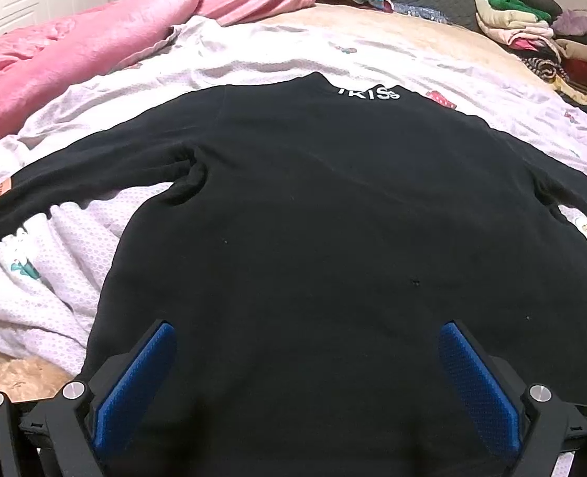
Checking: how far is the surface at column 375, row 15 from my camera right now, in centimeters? 121.4 cm
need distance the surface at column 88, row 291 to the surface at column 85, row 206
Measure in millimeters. 96 mm
